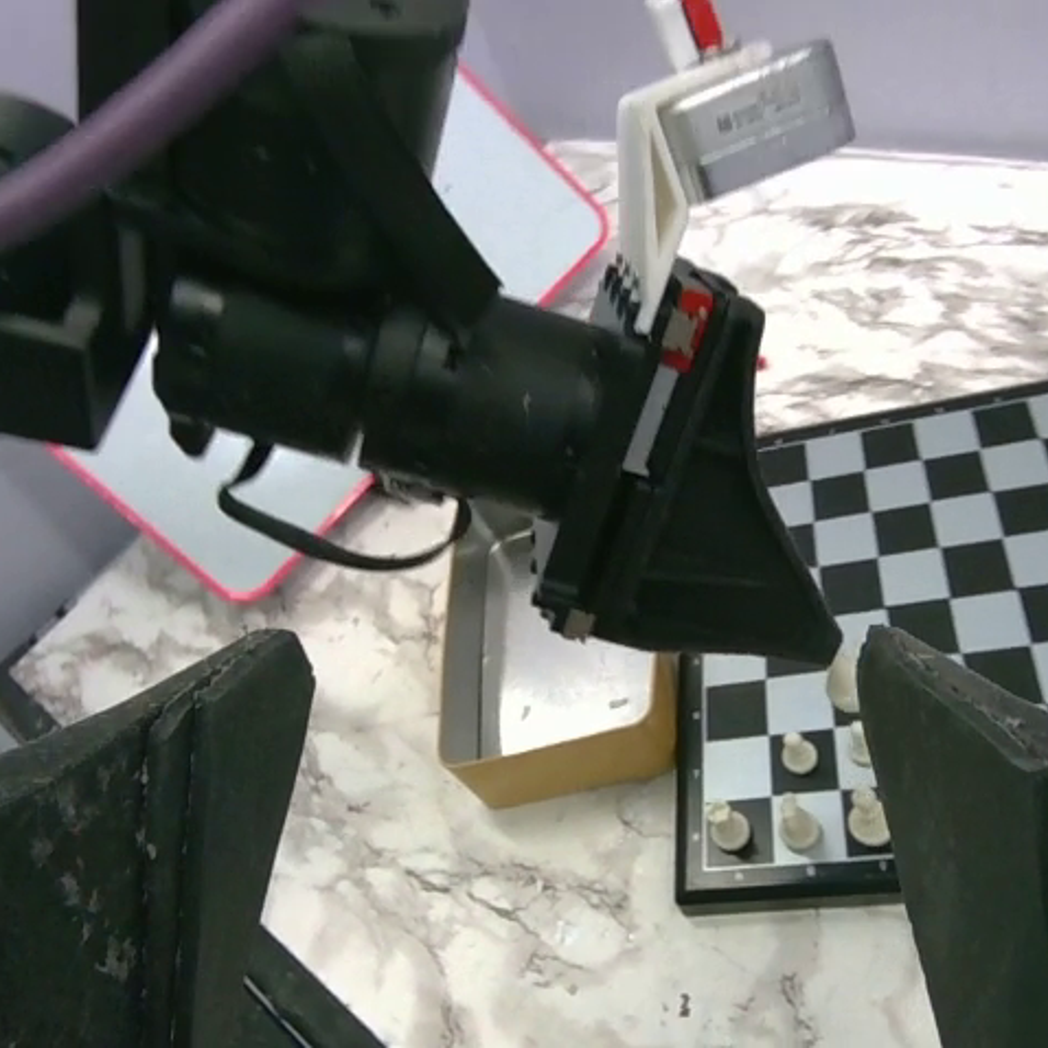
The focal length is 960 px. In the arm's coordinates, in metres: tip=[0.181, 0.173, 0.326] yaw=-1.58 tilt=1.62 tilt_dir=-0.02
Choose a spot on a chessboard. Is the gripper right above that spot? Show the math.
Chessboard: at (1016, 522)
Going straight down, the gripper lands: below the image
Offset right in the image ≈ 0.126 m
Offset up in the image ≈ 0.247 m
Image right, in the arm's axes = (cos(yaw), sin(yaw)) = (cos(-1.58), sin(-1.58)) = (-0.009, -1.000)
Image up, in the arm's axes = (-sin(yaw), cos(yaw)) = (1.000, -0.009)
Move = offset right × image right + offset up × image up = 0.126 × (-0.009, -1.000) + 0.247 × (1.000, -0.009) = (0.246, -0.128) m
New position = tip + move = (0.181, 0.173) + (0.246, -0.128) = (0.427, 0.045) m
Distance to move = √(0.246² + (-0.128)²) = 0.277 m
Lined up (within 0.02 m)? 0.277 ≥ 0.02, so no
